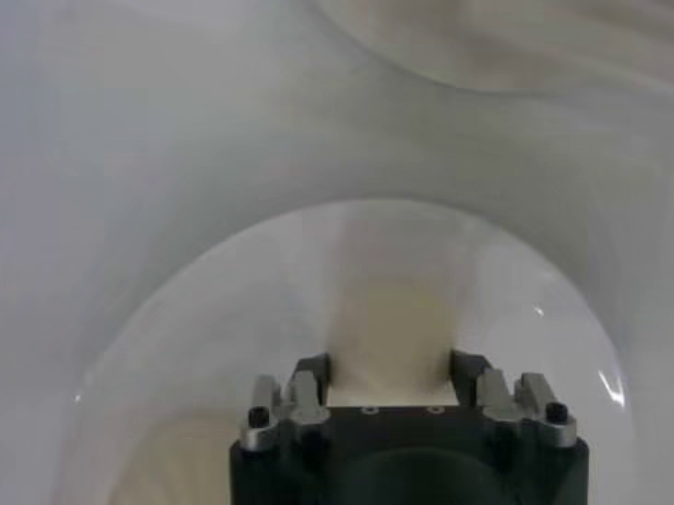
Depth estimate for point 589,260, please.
I'd estimate 0.270 metres.

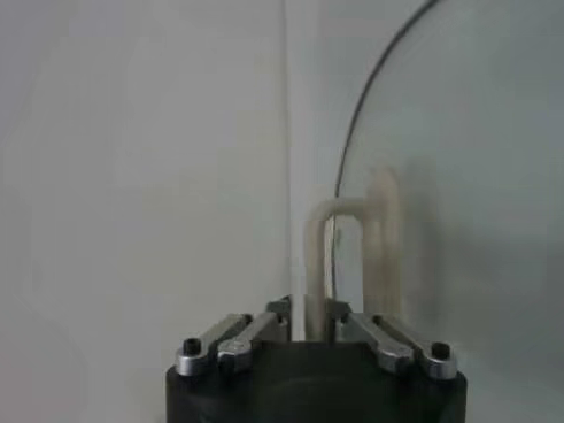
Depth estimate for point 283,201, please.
I'd estimate 0.527 metres.

